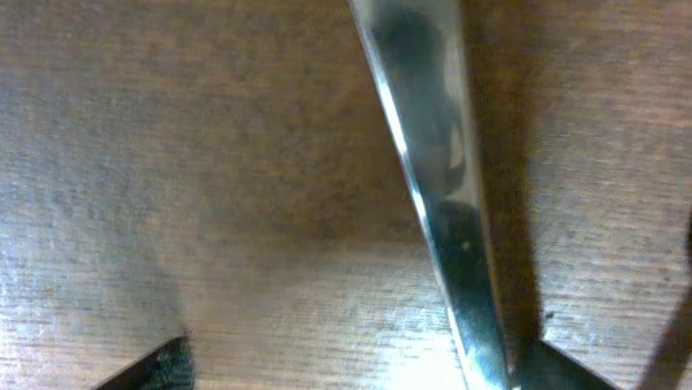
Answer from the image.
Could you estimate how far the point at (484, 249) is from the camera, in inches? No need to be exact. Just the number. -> 3
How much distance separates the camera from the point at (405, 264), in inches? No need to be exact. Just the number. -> 3
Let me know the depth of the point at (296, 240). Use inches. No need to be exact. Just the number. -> 3
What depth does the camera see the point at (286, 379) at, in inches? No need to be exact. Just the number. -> 4
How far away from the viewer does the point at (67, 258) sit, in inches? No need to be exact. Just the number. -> 4
